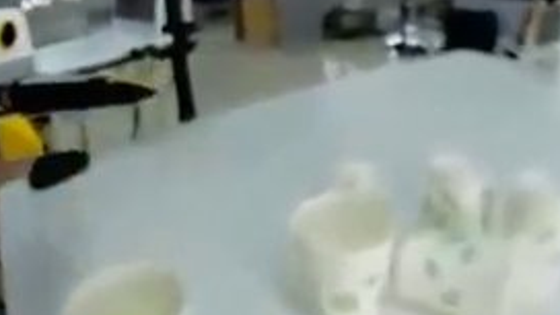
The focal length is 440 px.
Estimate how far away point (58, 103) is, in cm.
30.9
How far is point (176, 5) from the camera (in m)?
0.763
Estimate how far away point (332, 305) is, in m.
0.286
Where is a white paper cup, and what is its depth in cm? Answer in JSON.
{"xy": [344, 227], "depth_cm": 29.3}
